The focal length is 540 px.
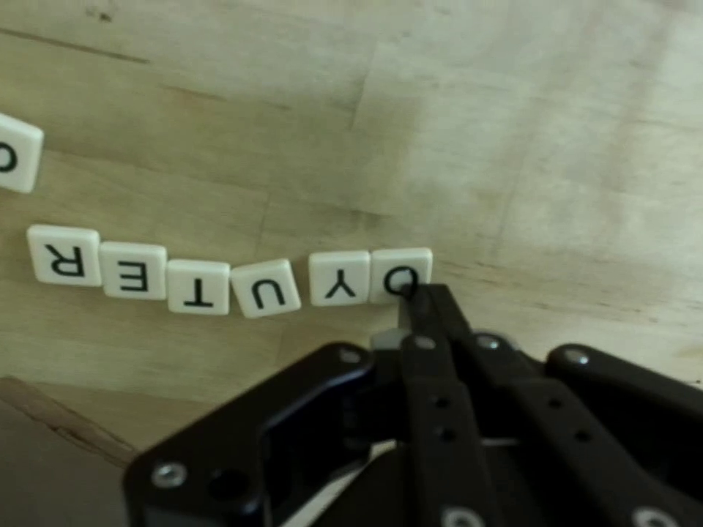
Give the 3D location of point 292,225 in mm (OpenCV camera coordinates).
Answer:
(-17, -11, 157)

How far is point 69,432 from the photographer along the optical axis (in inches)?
7.89

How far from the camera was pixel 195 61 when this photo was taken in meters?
0.13

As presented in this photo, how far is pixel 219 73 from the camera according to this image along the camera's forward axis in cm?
12.8

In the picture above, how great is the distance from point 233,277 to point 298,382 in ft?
0.20

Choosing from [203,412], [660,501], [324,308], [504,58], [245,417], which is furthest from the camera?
[203,412]

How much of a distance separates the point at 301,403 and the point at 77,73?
0.307 feet

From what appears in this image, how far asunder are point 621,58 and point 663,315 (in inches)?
3.88

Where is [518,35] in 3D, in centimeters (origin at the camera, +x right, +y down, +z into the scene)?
(4.0, -5.4, 13.0)

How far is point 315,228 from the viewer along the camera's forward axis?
158 mm

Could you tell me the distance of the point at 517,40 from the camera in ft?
0.43

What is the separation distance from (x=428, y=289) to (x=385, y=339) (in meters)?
0.03

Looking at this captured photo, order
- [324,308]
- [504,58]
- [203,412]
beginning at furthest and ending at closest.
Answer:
1. [203,412]
2. [324,308]
3. [504,58]

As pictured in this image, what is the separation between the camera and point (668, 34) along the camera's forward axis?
13.4 centimetres

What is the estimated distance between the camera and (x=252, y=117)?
13.6 cm

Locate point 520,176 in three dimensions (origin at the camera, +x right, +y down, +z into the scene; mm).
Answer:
(47, -24, 154)

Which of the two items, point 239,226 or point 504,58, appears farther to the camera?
point 239,226

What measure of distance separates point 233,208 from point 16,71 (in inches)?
2.40

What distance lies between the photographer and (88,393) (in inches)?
7.54

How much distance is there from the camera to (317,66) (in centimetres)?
13.0

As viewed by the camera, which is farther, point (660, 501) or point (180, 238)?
point (180, 238)

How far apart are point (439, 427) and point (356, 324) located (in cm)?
9.3

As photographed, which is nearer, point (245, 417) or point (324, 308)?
point (245, 417)
